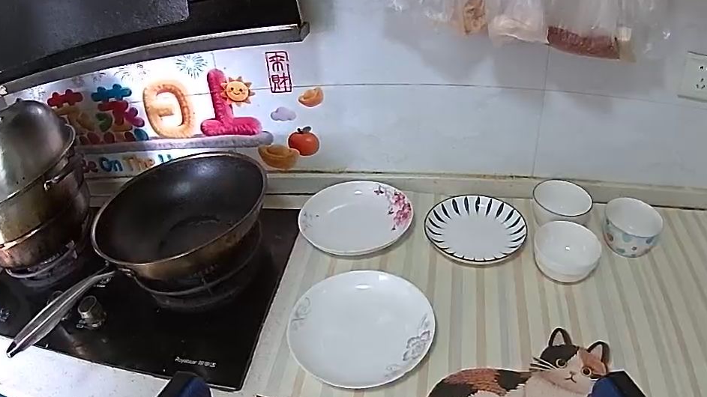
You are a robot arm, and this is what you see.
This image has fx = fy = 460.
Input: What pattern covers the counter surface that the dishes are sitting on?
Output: The counter surface has a pattern of pale stripes.
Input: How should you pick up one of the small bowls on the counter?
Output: I should grip it gently by the rim or sides and keep it level, since it may chip or break if squeezed or dropped.
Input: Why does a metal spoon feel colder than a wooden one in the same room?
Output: Metal conducts heat away from your skin faster than wood does, so it feels colder even at the same temperature.
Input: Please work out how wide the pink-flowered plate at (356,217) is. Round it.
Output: around 21 centimetres
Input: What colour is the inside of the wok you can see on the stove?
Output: The inside of the wok is a dark, blackish colour.
